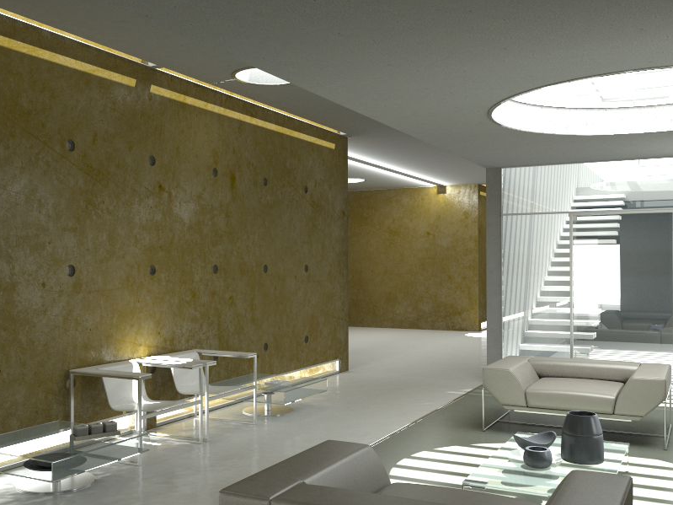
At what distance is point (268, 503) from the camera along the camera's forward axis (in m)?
2.91

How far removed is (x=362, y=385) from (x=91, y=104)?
4.86m

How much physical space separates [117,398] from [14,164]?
1.99 metres

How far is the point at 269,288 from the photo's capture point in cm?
863

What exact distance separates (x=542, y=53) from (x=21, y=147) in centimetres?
369

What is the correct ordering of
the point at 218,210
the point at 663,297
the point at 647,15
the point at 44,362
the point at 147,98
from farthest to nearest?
1. the point at 663,297
2. the point at 218,210
3. the point at 147,98
4. the point at 44,362
5. the point at 647,15

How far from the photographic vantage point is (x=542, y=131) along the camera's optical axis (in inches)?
273

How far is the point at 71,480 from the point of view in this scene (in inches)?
199

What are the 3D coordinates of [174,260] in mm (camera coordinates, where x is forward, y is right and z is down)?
(7056, -1542, 80)

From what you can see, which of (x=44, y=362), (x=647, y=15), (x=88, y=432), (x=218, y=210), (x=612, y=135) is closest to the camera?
(x=647, y=15)

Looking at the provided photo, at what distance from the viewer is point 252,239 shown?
327 inches

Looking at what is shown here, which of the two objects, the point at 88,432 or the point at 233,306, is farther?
the point at 233,306

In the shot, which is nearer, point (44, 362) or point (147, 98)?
point (44, 362)

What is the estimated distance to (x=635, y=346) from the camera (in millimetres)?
8714

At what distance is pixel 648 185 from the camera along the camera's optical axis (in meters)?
8.72

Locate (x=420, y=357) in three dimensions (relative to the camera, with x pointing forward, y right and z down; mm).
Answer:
(12160, 1360, 1693)

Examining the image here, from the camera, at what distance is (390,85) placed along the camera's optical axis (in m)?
5.09

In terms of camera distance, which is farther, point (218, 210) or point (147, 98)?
point (218, 210)

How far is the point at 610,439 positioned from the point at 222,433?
3328mm

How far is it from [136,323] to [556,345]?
514 centimetres

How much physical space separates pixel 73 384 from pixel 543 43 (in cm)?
428

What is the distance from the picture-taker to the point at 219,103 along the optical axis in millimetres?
7768

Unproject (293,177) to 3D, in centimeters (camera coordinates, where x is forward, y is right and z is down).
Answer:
(919, -53, -92)
